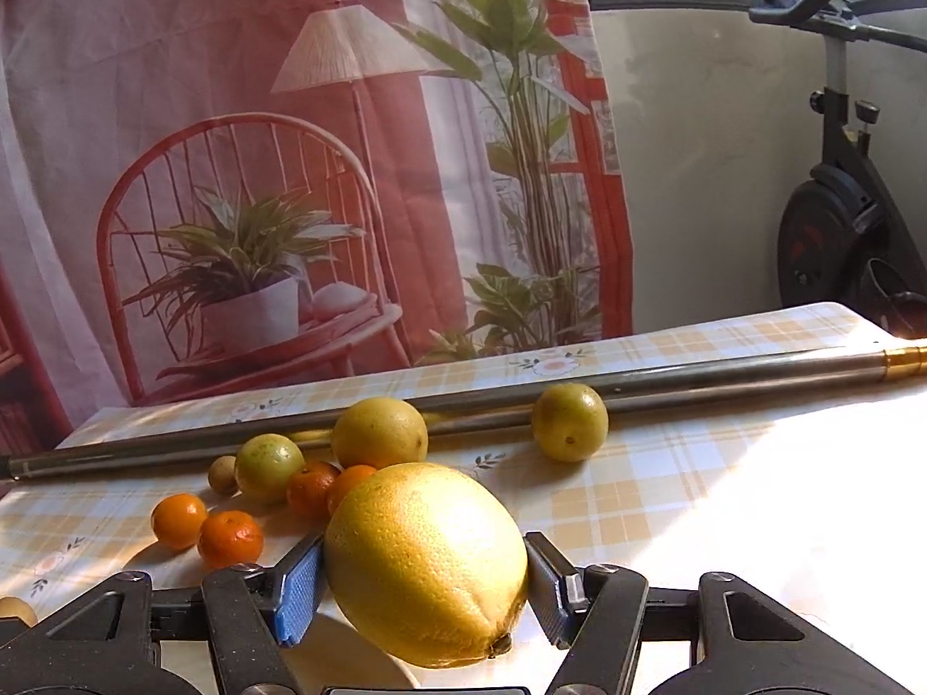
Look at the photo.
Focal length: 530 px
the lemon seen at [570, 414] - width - 1.8 in.
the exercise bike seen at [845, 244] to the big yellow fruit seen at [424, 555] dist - 44.0 in.
